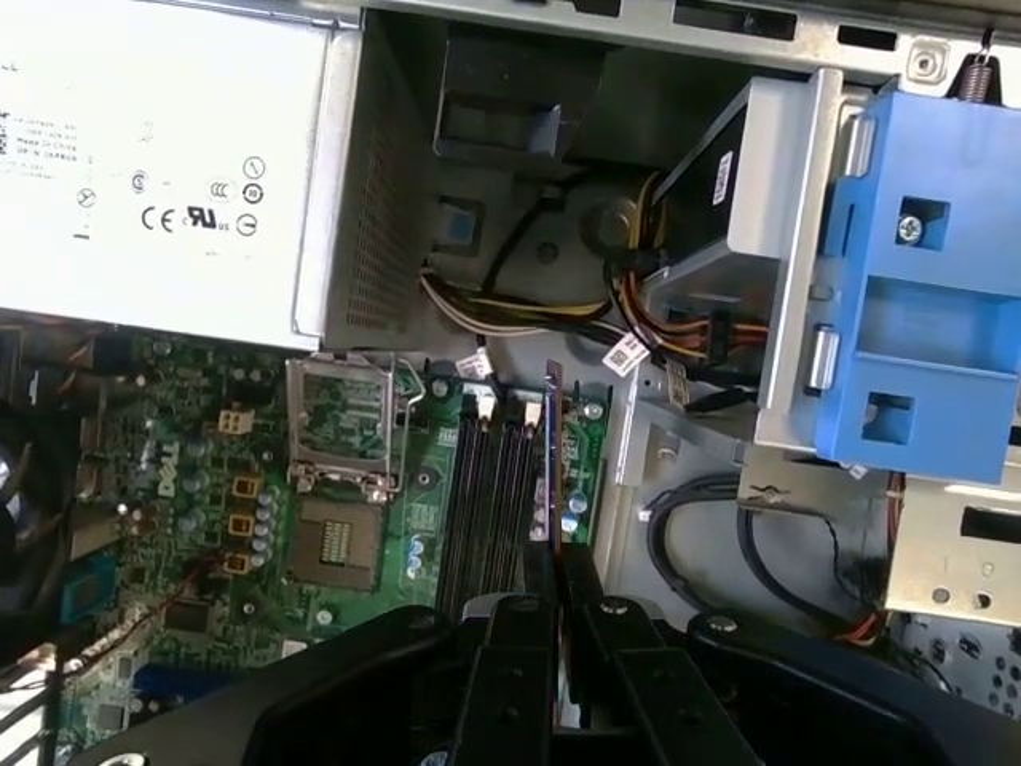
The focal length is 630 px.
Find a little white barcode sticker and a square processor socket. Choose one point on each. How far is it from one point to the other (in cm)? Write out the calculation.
Little white barcode sticker: at (728, 158), depth ≈ 15.6 cm
Square processor socket: at (339, 535), depth ≈ 30.0 cm
Gap in the image plane ≈ 18.6 cm
Depth gap = 30.0 − 15.6 = 14.4 cm
Distance = √(gap in the image plane² + depth gap²) = √(18.6² + 14.4²) = 23.5 cm
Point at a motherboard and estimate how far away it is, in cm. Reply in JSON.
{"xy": [278, 493], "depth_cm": 29.8}
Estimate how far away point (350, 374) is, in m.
0.273
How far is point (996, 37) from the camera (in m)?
0.139
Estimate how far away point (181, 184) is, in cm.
15.0
